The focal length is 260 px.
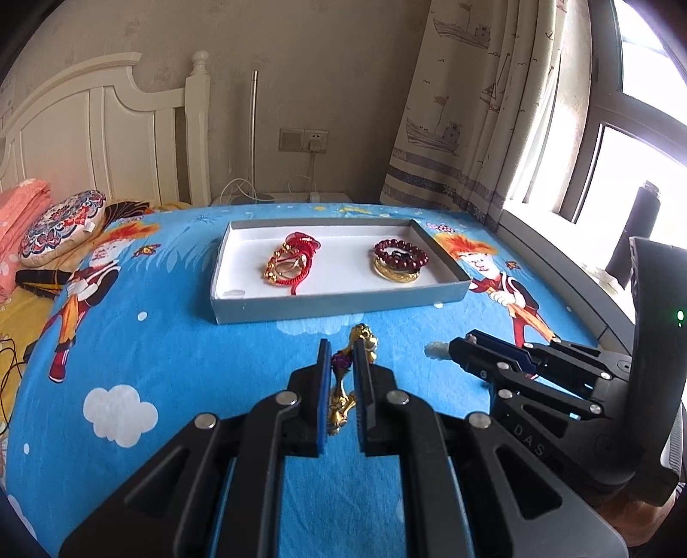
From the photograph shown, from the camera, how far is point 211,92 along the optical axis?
65.5 cm

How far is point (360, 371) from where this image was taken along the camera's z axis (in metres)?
0.091

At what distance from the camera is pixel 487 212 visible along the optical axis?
0.545m

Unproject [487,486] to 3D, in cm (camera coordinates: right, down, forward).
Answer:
(3.3, 4.6, 4.0)

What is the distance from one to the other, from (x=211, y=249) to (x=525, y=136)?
615 mm

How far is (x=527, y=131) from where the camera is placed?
0.372m

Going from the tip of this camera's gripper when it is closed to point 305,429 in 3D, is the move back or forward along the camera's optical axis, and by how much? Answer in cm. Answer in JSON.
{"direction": "back", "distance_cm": 6.5}

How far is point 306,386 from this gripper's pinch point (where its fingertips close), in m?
0.050

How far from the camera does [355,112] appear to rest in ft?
2.731

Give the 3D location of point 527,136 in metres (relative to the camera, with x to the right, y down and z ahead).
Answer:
(0.378, -0.299, 0.378)

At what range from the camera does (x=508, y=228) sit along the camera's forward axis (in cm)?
49.1

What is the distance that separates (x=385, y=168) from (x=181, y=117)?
0.812 meters

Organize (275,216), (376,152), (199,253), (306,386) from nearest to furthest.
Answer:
(306,386)
(199,253)
(275,216)
(376,152)

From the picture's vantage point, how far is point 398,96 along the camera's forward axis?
2.668ft

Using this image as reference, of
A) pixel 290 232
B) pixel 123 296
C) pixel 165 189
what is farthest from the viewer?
pixel 165 189

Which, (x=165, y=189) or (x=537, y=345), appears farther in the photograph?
(x=165, y=189)

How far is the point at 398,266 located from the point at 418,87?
2.109 ft

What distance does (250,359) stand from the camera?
0.217m

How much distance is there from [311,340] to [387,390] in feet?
0.555

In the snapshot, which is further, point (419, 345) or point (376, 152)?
point (376, 152)

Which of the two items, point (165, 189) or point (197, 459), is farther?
point (165, 189)

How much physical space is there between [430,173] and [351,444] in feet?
2.373

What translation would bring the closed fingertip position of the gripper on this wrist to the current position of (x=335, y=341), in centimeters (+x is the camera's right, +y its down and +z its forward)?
(-0.6, 2.1, 11.7)

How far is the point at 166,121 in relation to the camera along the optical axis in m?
0.633

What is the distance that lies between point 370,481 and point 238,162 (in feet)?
3.259

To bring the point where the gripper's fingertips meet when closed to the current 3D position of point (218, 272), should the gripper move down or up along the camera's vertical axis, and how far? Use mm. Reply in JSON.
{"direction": "up", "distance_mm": 46}

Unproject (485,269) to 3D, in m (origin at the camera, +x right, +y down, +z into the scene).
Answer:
(0.237, -0.021, 0.391)
